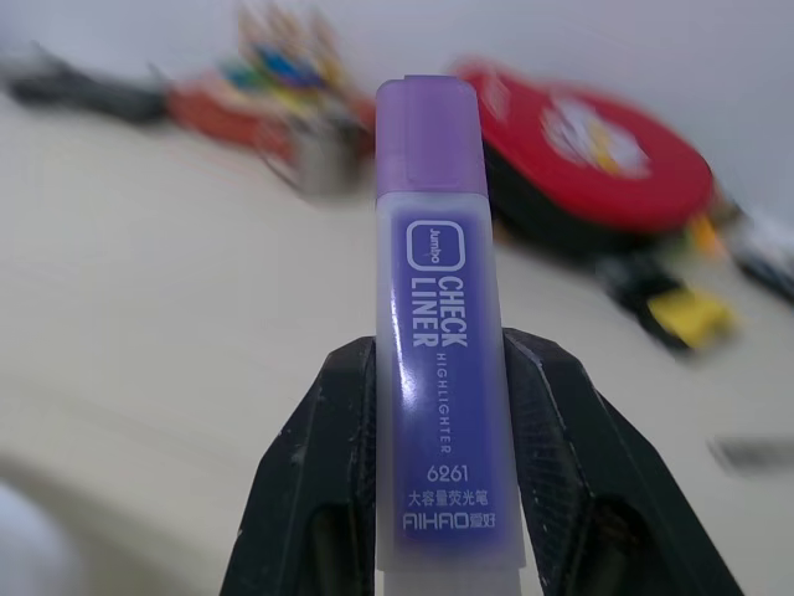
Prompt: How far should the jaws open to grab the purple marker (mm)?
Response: 24mm.

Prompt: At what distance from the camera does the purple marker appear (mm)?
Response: 81mm.

